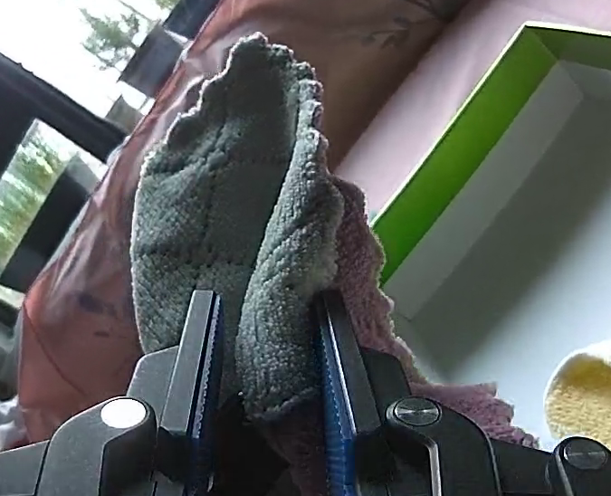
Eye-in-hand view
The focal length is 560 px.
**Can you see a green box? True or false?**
true

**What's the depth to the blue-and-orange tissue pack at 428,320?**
blue-and-orange tissue pack not visible

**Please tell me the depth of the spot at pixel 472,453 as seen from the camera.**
around 0.075 m

